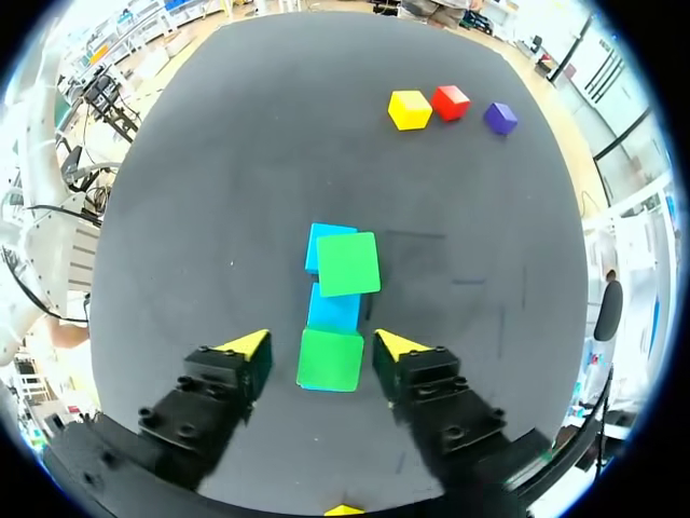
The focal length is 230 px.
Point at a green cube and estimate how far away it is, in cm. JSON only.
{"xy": [348, 258], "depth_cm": 11.1}
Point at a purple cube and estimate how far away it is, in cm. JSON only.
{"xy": [499, 116], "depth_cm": 17.7}
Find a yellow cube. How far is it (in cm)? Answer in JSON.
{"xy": [408, 108], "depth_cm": 16.7}
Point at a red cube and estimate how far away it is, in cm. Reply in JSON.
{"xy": [449, 101], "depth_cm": 17.8}
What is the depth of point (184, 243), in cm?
17.5
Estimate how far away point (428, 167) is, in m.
0.19
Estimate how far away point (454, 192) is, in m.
0.18
